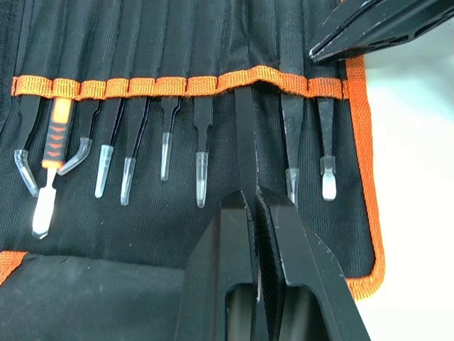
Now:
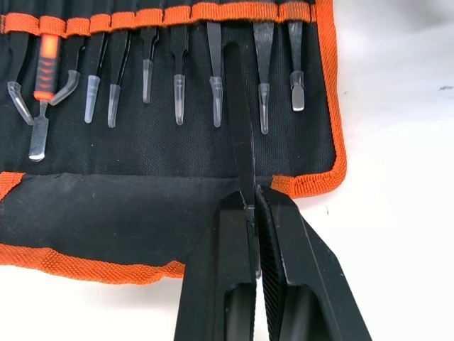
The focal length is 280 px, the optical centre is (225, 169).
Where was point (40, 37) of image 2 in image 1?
[52, 100]
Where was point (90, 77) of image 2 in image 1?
[103, 146]
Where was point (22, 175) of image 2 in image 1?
[23, 255]
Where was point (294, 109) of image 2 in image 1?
[325, 198]
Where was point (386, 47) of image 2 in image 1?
[423, 131]
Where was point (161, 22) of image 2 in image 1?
[184, 92]
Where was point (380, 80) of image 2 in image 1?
[418, 169]
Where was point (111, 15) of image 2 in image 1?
[129, 80]
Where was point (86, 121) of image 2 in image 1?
[97, 195]
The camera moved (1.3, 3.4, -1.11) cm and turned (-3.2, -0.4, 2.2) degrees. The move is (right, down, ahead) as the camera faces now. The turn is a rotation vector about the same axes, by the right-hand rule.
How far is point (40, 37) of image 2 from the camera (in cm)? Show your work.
Same point in image 1: (52, 100)
Lens distortion: small
Corrected for the turn = (52, 100) rotated by (3.2, 0.4, -2.2) degrees = (49, 90)
Parallax in y = 90 - 37 = 53 px
Pixels from centre = 90 - 169 = -79 px
Depth = (focal length × move down - pixels from centre × move ahead) / parallax = (280 × 3.4 - (-79) × (-1.11)) / 53 = (952 - 87.69) / 53 = 864.31 / 53 = 16.3 cm
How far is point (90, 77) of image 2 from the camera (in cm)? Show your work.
Same point in image 1: (103, 146)
Lens distortion: small
Corrected for the turn = (103, 146) rotated by (3.2, 0.4, -2.2) degrees = (104, 135)
Parallax in y = 135 - 77 = 58 px
Pixels from centre = 135 - 169 = -34 px
Depth = (focal length × move down - pixels from centre × move ahead) / parallax = (280 × 3.4 - (-34) × (-1.11)) / 58 = (952 - 37.74) / 58 = 914.26 / 58 = 15.8 cm
